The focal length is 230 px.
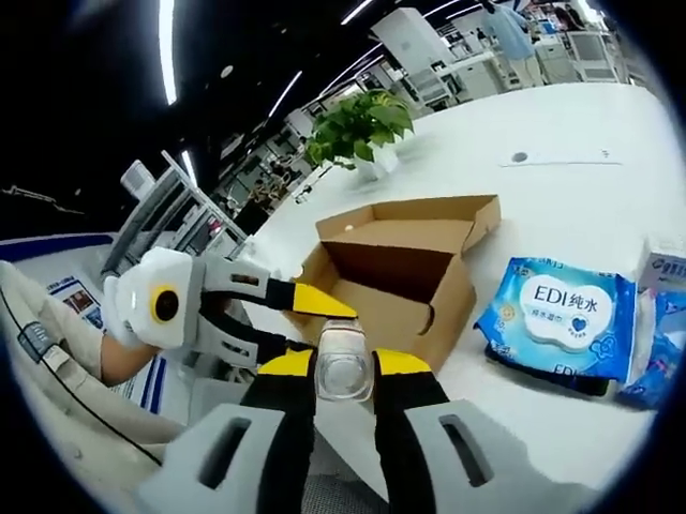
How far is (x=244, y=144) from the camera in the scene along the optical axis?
5525 millimetres

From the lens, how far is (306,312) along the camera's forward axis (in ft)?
0.514

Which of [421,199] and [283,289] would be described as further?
[421,199]

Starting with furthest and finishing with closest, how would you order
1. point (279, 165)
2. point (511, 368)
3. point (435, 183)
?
point (279, 165) → point (435, 183) → point (511, 368)

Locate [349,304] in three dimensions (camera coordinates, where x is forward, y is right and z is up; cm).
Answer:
(39.8, 1.1, -9.3)

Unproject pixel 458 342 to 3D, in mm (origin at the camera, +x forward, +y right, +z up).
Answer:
(226, 134, -105)

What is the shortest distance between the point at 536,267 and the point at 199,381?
476 mm

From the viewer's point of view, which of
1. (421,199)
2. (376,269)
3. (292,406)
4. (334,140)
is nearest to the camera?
(292,406)

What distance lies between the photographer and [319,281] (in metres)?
0.444

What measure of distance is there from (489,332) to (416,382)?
0.485ft

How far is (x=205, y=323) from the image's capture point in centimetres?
15.5

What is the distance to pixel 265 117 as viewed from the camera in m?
5.177

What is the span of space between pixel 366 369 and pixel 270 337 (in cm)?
9.4

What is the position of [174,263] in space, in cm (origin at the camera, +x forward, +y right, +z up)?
(12.8, -12.1, -0.8)

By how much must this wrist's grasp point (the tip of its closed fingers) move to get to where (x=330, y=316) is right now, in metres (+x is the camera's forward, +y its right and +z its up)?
(0.031, -0.021, 0.010)

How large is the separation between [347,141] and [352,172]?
1.289ft

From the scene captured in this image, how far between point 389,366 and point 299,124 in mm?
7002

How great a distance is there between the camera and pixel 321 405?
281 mm

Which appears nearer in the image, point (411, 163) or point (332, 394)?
point (332, 394)

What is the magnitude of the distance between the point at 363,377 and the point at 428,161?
0.632m

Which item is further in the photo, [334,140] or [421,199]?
[334,140]

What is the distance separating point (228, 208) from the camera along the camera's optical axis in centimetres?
558.5

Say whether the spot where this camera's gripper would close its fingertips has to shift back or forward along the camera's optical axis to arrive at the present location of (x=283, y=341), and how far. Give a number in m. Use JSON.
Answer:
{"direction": "forward", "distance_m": 0.033}

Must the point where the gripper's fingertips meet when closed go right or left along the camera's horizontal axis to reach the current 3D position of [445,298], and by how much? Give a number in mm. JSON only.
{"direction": "right", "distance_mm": 84}

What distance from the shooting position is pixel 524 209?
26.6 cm

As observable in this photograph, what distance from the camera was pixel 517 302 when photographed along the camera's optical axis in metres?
0.172

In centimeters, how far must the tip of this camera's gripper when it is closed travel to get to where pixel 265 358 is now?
8.1
